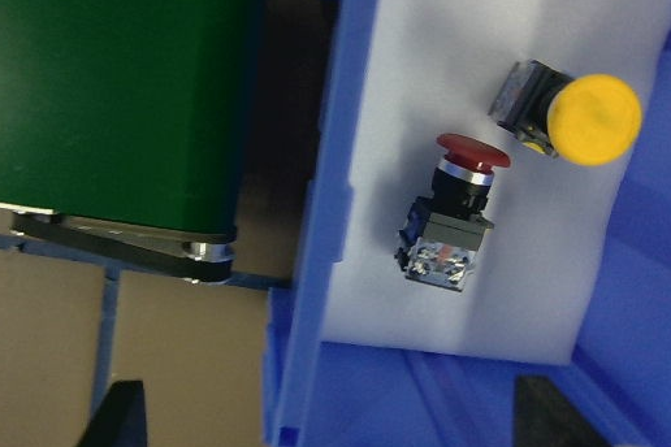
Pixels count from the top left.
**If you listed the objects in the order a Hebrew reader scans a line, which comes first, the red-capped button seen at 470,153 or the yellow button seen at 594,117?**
The yellow button.

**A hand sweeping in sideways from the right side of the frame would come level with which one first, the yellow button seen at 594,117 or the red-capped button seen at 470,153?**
The yellow button.

